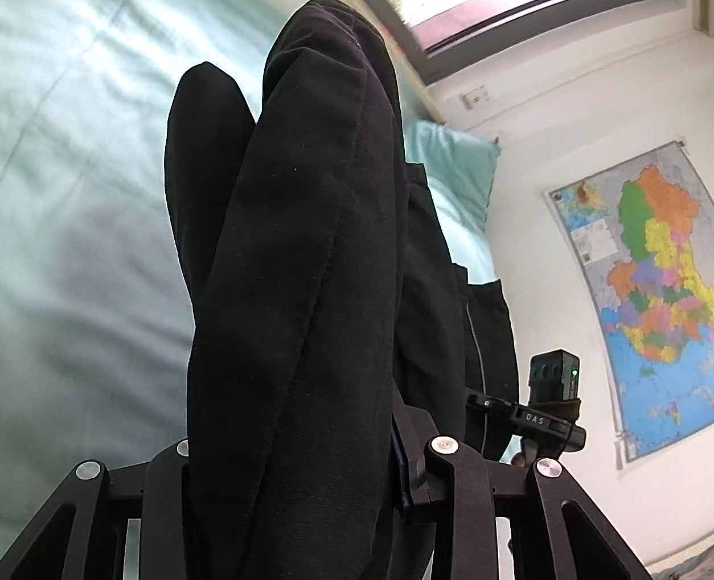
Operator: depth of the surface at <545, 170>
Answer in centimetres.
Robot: Maybe 101.1 cm.
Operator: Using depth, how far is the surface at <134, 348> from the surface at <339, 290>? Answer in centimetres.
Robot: Looks like 25.7 cm.
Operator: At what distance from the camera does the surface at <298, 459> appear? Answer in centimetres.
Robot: It's roughly 6.4 cm from the lens.
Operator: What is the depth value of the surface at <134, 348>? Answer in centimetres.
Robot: About 25.3 cm from the camera.
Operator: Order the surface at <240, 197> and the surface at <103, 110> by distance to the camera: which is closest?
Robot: That would be the surface at <240, 197>.
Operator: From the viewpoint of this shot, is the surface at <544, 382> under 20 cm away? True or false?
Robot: False
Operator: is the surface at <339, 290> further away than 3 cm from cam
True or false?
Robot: True
